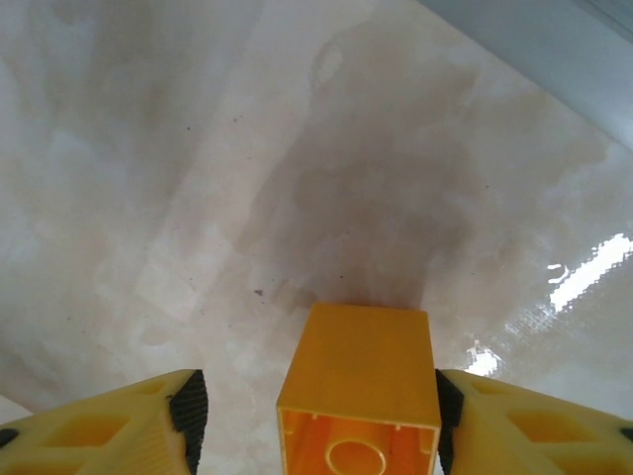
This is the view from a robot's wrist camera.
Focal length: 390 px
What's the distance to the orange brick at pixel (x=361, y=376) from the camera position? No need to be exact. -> 3 in
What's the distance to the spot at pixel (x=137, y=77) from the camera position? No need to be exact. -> 4 in
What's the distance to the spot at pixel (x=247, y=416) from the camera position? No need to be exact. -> 6 in
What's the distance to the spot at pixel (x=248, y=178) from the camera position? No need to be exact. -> 4 in
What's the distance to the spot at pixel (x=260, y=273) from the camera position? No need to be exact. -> 5 in
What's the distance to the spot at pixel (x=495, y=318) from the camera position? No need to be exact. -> 4 in
